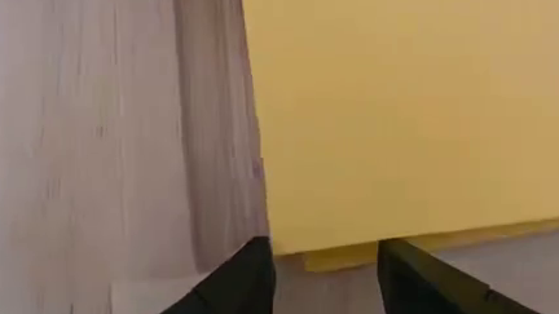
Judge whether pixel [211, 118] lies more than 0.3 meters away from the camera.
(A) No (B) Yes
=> A
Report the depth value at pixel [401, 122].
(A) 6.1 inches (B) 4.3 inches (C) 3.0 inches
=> B
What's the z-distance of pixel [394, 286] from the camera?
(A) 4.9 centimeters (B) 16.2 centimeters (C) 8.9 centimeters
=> C
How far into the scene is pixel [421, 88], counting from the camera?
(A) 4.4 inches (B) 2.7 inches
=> A
